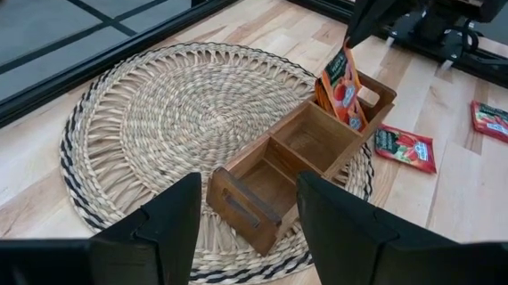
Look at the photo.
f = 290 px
the tray at [294, 165] lateral side: Right
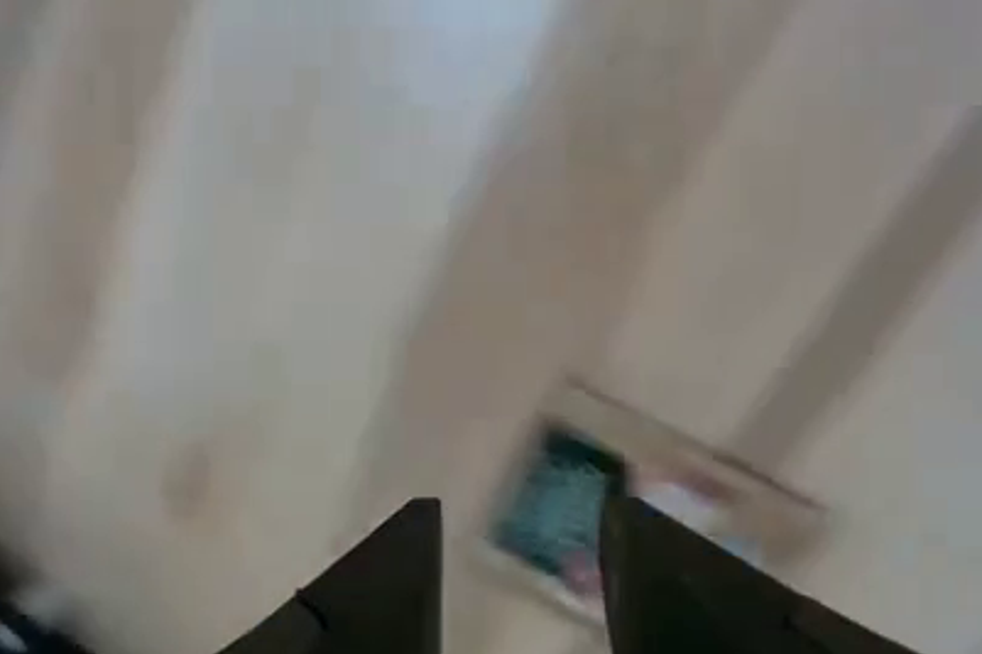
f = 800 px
the small flat sachet at [552, 503] lateral side: Right
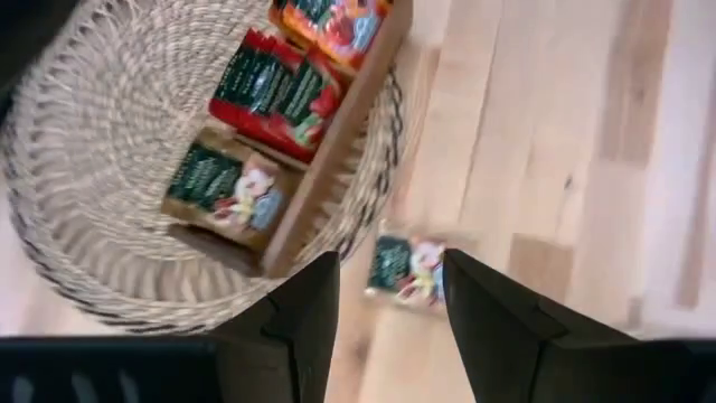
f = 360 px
the tea sachet lateral side: Right
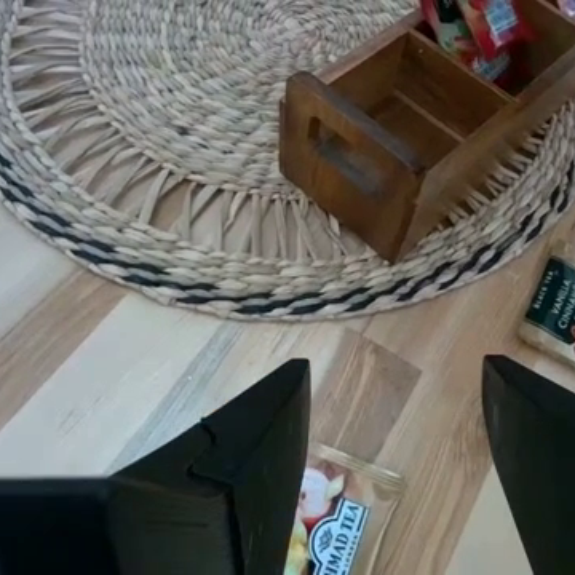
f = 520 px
the cream sachet at [326, 515] lateral side: Left
